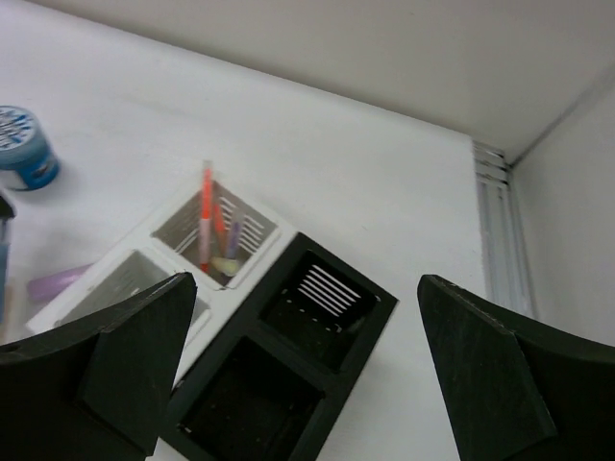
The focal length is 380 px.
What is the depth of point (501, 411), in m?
0.085
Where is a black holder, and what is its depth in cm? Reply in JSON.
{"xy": [261, 398], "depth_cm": 36.5}
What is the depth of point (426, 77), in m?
0.583
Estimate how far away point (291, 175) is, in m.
0.526
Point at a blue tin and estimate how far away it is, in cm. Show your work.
Location: (29, 162)
Edges: (29, 112), (29, 189)
Size in pixels = 189 - 112 = 77 px
Real size: about 8.5 cm
Distance = focal length * real size / size in pixels = 380 * 8.5 / 77 = 41.9 cm
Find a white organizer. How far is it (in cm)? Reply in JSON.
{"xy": [159, 250], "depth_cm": 30.0}
